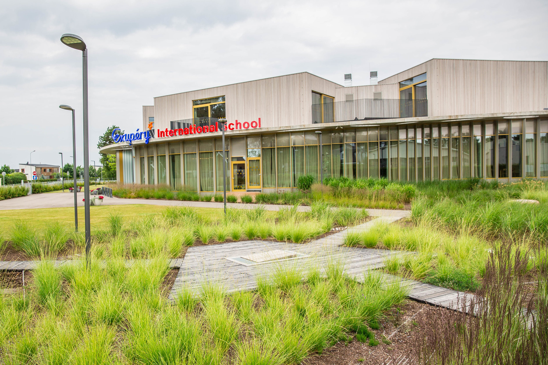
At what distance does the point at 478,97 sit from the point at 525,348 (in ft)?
74.5

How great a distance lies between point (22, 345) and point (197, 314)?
4.75ft

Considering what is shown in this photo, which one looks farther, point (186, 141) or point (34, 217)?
point (186, 141)

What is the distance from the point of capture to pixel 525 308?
3.33 metres

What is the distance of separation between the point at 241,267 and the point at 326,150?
16778mm

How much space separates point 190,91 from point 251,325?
2519 centimetres

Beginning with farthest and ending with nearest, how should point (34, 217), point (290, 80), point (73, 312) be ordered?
1. point (290, 80)
2. point (34, 217)
3. point (73, 312)

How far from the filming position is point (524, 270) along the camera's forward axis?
12.2 ft

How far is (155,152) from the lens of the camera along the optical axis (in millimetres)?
26094

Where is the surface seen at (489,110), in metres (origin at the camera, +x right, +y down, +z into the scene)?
(13.74, -4.59, 20.34)

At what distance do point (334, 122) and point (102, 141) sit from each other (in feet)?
217

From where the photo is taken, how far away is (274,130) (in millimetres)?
20766

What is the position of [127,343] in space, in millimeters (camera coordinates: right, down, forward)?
(-1233, 1363, 2695)

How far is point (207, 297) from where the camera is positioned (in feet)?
10.9

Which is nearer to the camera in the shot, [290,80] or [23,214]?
[23,214]

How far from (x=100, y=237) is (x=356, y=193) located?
10.4 meters

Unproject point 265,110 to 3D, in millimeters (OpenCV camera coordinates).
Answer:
(-624, -5167, 23031)

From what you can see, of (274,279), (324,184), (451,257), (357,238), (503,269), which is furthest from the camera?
(324,184)

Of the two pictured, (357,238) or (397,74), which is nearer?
(357,238)

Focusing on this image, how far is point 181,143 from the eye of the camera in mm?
24797

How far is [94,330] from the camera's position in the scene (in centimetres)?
270

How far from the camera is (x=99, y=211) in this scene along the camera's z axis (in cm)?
1407

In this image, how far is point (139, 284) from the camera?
12.7 ft
